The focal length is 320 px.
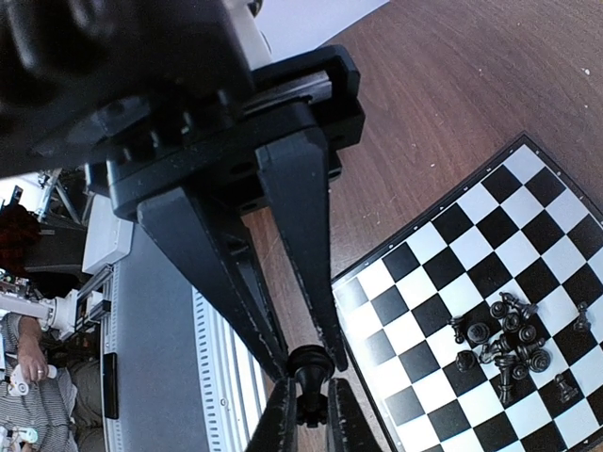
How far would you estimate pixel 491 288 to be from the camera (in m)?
0.245

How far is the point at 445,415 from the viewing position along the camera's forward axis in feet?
0.744

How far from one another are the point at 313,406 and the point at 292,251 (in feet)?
0.147

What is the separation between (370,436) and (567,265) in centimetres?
25.5

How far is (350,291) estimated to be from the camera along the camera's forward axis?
0.328 meters

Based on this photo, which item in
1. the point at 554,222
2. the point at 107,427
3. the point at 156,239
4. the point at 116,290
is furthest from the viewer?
the point at 116,290

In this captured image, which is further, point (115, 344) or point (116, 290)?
point (116, 290)

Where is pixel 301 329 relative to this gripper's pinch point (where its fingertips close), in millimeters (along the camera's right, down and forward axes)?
(-8, 71, 274)

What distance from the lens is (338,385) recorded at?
8.3 centimetres

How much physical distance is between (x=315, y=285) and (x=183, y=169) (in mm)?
52

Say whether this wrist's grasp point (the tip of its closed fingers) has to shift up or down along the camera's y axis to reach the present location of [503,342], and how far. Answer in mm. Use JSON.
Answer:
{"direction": "down", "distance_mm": 40}

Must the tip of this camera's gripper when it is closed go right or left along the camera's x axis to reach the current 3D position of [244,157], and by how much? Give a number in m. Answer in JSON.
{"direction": "left", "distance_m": 0.020}

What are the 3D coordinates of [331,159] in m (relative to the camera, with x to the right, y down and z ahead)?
(0.011, -0.028, 0.137)

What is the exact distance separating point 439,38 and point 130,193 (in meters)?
0.472

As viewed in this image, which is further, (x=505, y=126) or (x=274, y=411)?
(x=505, y=126)

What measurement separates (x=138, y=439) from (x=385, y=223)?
24.30 inches

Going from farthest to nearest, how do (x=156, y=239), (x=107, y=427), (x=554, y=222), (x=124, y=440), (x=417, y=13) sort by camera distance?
1. (x=107, y=427)
2. (x=124, y=440)
3. (x=417, y=13)
4. (x=554, y=222)
5. (x=156, y=239)

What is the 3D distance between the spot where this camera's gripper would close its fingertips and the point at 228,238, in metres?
0.062

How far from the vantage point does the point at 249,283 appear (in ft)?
0.417

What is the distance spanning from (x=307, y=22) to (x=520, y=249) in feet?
1.748

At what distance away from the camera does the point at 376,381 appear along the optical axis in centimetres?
27.6

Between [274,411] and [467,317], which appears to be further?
[467,317]

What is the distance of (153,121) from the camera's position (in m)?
0.089

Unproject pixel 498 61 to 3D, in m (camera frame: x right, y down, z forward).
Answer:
(0.246, -0.207, 0.321)

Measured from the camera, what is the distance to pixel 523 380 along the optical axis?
0.654 ft

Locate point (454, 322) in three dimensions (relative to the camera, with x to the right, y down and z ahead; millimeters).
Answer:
(125, 84, 242)

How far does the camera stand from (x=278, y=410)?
0.236 feet
